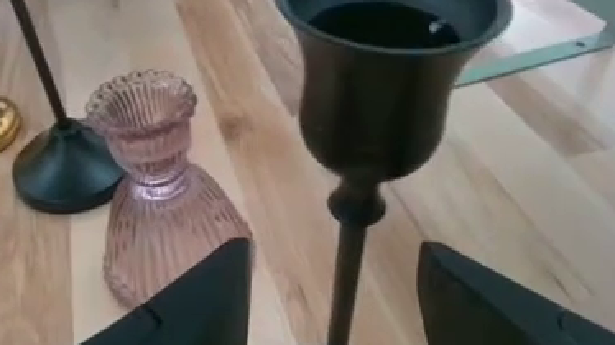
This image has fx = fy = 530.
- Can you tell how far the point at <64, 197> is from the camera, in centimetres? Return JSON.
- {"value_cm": 26}
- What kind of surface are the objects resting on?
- They are on a light brown wooden surface with visible grain.
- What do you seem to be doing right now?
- I seem to be reaching for or handling the black candle holder between my gripper's fingers.
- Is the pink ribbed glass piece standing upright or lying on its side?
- It is standing upright.
